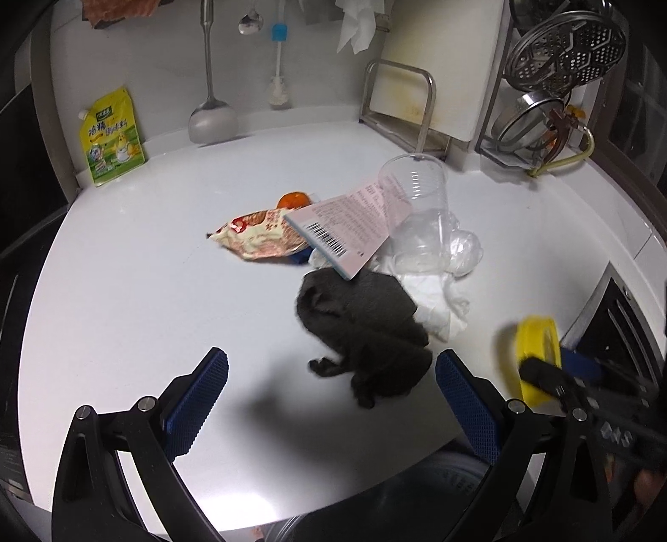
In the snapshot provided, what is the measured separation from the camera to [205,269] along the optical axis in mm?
227

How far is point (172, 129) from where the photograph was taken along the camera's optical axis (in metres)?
0.385

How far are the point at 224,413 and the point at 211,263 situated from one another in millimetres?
141

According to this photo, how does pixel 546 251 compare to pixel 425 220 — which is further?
pixel 546 251

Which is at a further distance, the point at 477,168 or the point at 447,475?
the point at 477,168

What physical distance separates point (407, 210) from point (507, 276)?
14.8 cm

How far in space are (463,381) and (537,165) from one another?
2.174ft

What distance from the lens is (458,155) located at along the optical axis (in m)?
0.414

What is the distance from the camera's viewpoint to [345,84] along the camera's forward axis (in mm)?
468

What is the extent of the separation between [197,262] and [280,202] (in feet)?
0.353

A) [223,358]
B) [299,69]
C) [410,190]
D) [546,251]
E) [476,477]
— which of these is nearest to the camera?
[223,358]

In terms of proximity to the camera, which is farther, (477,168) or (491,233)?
(477,168)

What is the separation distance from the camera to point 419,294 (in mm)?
210

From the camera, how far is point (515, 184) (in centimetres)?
43.7

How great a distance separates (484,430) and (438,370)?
4.3 cm

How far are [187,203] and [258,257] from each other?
0.158 m

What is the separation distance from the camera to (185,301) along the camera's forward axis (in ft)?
0.664

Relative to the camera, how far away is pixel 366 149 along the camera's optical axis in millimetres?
430

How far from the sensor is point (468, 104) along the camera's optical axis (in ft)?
0.946

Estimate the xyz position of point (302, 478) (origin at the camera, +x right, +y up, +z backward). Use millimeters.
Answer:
(-19, -131, -125)

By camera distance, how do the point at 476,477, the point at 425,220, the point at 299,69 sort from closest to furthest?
the point at 476,477, the point at 425,220, the point at 299,69

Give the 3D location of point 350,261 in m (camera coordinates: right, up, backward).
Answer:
(0.010, 0.006, -0.156)

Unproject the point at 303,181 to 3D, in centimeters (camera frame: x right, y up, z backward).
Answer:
(-4.0, 12.1, -33.6)
